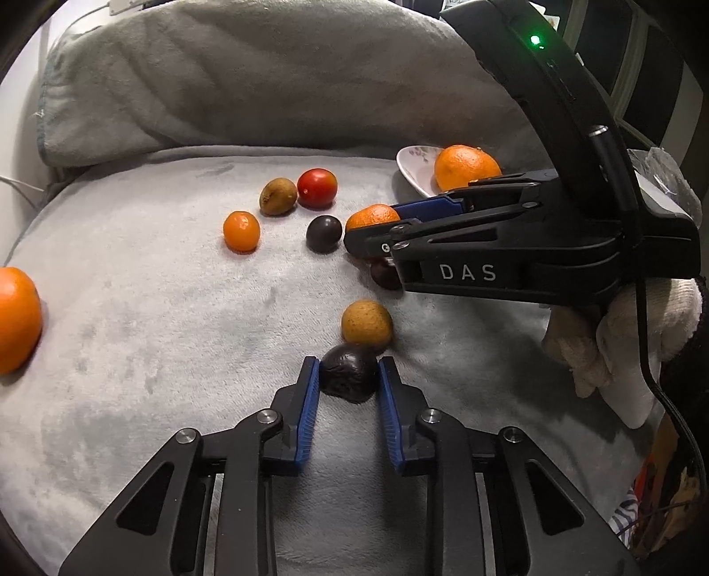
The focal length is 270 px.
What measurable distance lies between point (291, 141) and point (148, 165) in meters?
0.167

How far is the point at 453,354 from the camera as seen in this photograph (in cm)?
14.4

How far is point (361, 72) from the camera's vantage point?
20.0 cm

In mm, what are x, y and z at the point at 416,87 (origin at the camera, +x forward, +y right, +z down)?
(222, 71, -219)

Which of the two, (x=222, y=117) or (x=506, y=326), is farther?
(x=222, y=117)

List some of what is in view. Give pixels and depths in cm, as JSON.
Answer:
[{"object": "tan round fruit", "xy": [367, 322], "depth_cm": 12.8}, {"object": "grey blanket", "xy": [169, 310], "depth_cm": 12.8}, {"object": "dark wrinkled fruit", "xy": [348, 373], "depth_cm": 11.2}]

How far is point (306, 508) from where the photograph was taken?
0.083m

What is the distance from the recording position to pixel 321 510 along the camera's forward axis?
83 mm

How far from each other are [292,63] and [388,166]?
0.509ft

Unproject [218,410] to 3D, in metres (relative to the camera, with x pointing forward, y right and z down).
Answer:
(0.103, -0.058, 0.052)

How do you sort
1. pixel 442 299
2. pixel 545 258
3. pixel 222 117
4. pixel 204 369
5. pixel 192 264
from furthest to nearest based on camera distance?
pixel 222 117 → pixel 442 299 → pixel 192 264 → pixel 204 369 → pixel 545 258

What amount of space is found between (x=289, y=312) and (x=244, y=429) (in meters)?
0.080

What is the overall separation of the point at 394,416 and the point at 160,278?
15.2cm

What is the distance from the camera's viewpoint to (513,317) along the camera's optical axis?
0.561 ft

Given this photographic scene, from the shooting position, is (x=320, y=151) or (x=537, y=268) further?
(x=320, y=151)

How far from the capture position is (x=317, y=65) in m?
0.188

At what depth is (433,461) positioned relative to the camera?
0.065 m

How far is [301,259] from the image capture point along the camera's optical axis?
0.556ft
